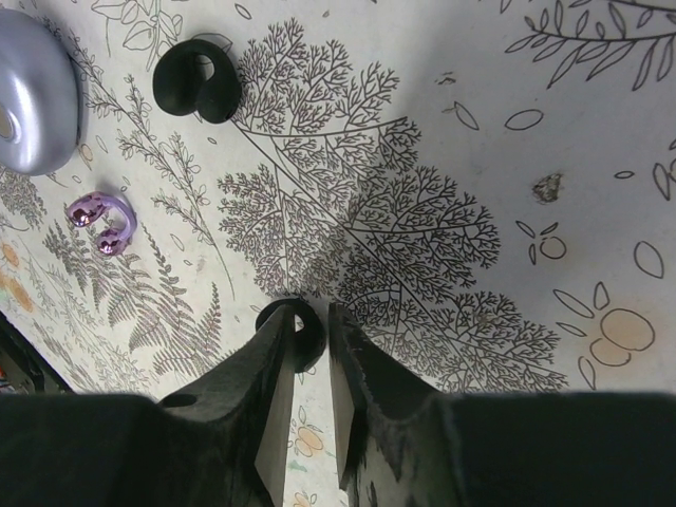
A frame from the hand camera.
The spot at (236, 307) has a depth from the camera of 182 mm.
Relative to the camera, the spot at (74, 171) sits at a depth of 204 mm.
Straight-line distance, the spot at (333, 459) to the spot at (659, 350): 133 mm.
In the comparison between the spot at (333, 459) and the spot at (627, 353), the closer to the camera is the spot at (627, 353).
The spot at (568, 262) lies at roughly 106 mm from the camera.
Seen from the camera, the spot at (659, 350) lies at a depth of 103 mm.
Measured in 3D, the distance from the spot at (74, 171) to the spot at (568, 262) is 204 mm.
